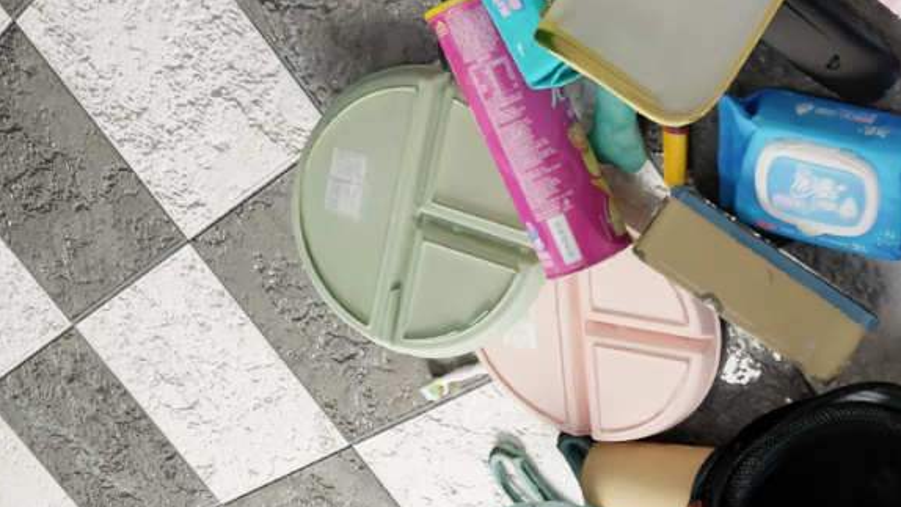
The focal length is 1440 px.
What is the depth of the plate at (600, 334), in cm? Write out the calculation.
Edge pixels: (677, 285), (544, 421)
Real size: about 15.0 cm
Size in the image = sqrt((677 - 544)^2 + (421 - 285)^2) = 190 px
Depth = focal length * real size / size in the image = 1440 * 15.0 / 190 = 113.7 cm
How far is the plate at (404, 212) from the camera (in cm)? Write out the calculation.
Edge pixels: (348, 89), (470, 354)
Real size: about 22.5 cm
Size in the image = sqrt((470 - 348)^2 + (354 - 89)^2) = 292 px
Depth = focal length * real size / size in the image = 1440 * 22.5 / 292 = 111.0 cm
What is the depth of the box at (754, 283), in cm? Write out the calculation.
Edge pixels: (652, 216), (853, 353)
Real size: about 17.0 cm
Size in the image = sqrt((853 - 652)^2 + (353 - 216)^2) = 243 px
Depth = focal length * real size / size in the image = 1440 * 17.0 / 243 = 100.7 cm
